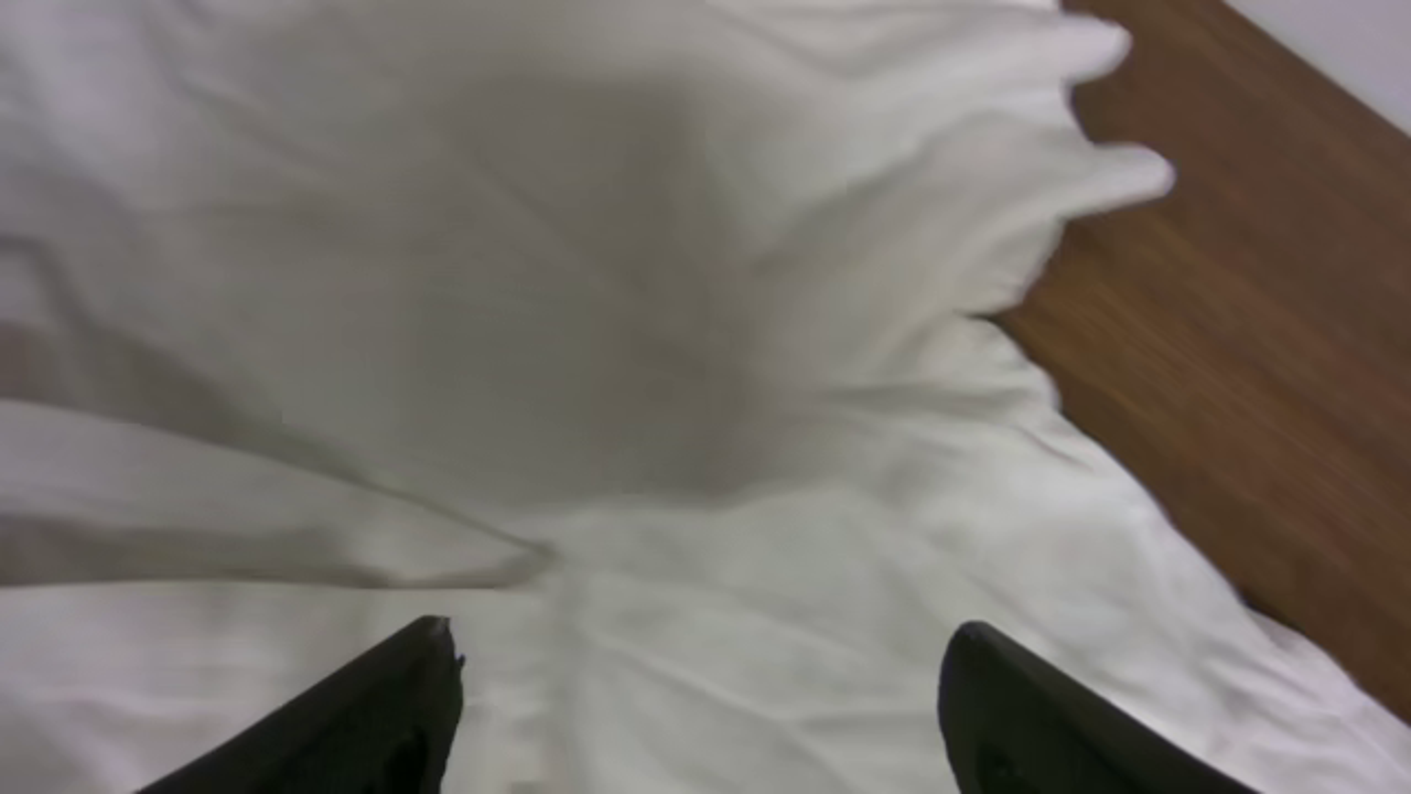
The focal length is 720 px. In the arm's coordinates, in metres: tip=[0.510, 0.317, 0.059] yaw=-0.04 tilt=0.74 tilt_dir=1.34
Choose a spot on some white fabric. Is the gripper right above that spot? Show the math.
White fabric: at (501, 283)
Going straight down, the gripper lands at: (649, 639)
Error right in the image ≈ -0.037 m
Error up in the image ≈ 0.081 m
Image right, in the arm's axes = (cos(yaw), sin(yaw)) = (cos(-0.04), sin(-0.04)) = (0.999, -0.040)
Image up, in the arm's axes = (-sin(yaw), cos(yaw)) = (0.040, 0.999)
Move = error right · image right + error up · image up = -0.037 · (0.999, -0.040) + 0.081 · (0.040, 0.999) = (-0.034, 0.082) m
Target = tip + move = (0.510, 0.317) + (-0.034, 0.082) = (0.476, 0.399) m
Length of the move = √((-0.034)² + 0.082²) = 0.089 m
Lined up (within 0.02 m)? 0.089 ≥ 0.02, so no
